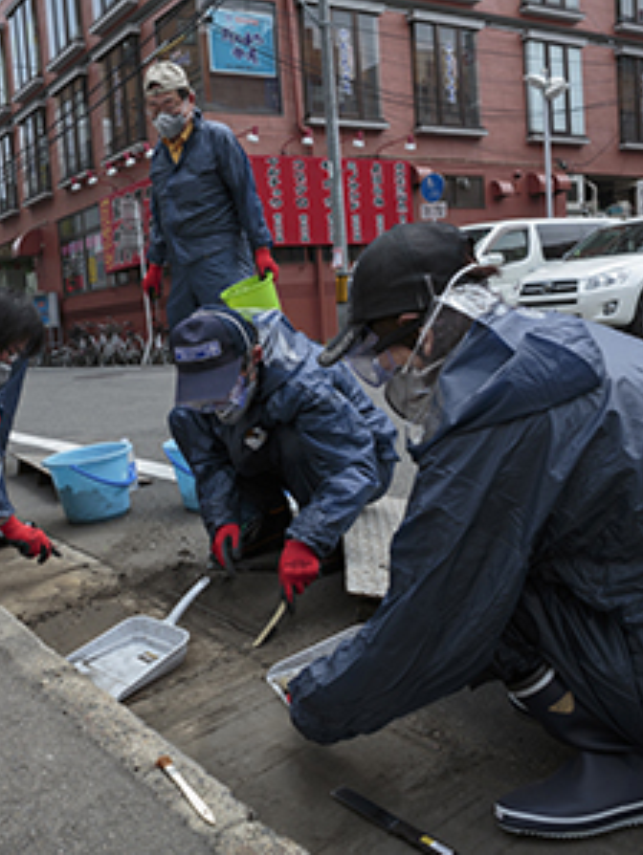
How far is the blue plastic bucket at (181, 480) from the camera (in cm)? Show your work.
Edges: (169, 439), (196, 511)
Physical size: about 39.6 cm
Apparent size = sqrt((196 - 169)^2 + (511 - 439)^2) = 77 px
Focal length: about 850 px
Distance = focal length * physical size / apparent size = 850 * 39.6 / 77 = 437.1 cm
